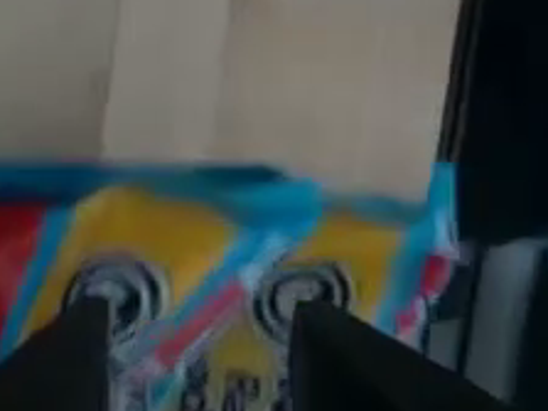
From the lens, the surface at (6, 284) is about 5.1in away.
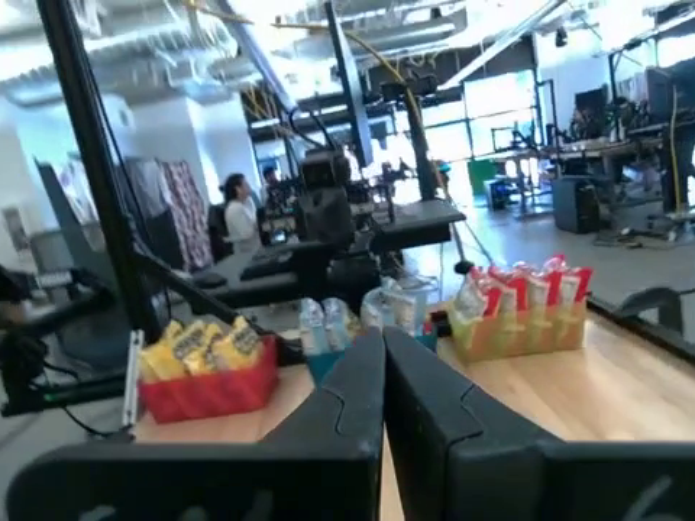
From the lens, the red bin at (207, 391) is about 25.2in away.
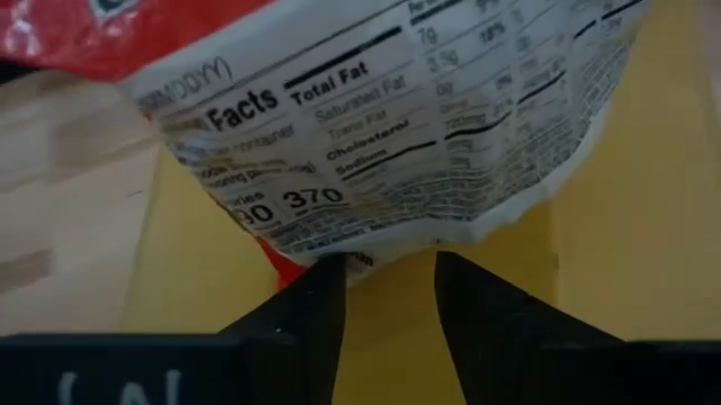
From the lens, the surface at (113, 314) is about 5.6in away.
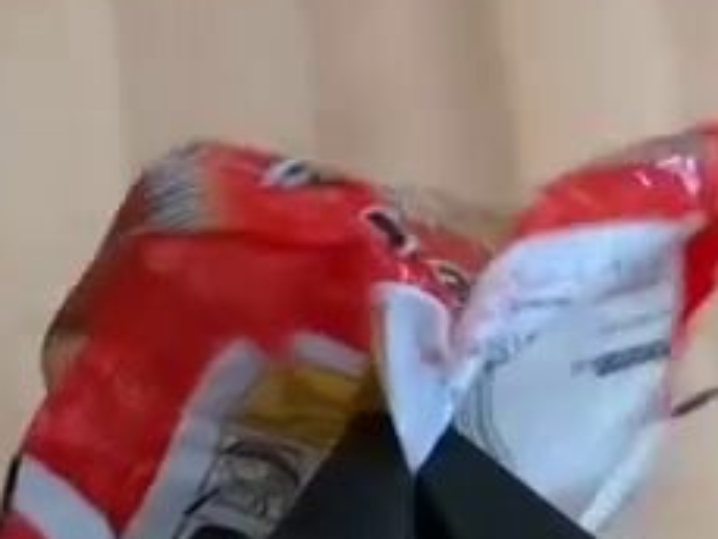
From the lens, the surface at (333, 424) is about 4.1in away.
